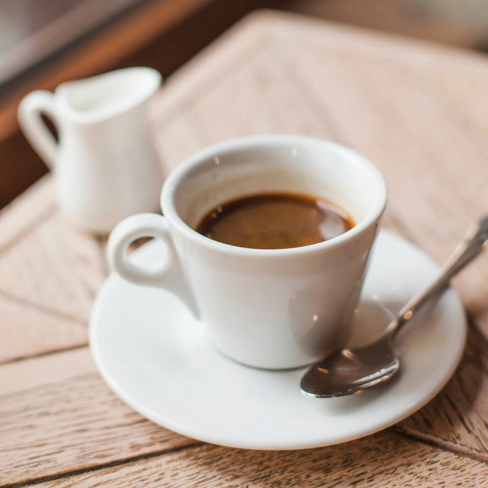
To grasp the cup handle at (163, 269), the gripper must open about 2.3 cm.
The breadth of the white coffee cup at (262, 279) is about 8.6 cm.
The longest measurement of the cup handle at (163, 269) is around 4.6 cm.
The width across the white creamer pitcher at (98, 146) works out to 5.4 cm.
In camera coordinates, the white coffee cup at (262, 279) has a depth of 27.8 cm.
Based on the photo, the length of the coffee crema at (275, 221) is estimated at 6.4 cm.
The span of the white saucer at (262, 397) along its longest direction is 13.2 cm.
